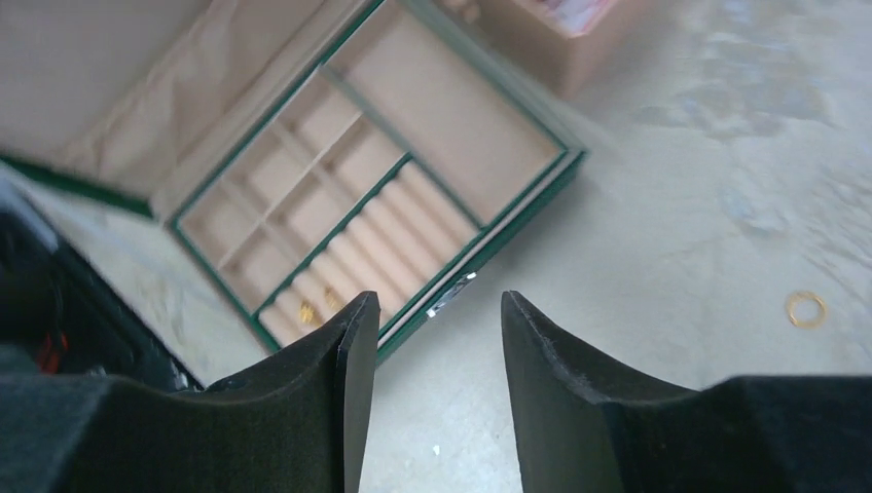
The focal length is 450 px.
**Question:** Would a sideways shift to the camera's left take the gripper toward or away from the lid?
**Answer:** toward

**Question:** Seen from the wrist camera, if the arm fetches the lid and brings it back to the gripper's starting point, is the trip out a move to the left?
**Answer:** yes

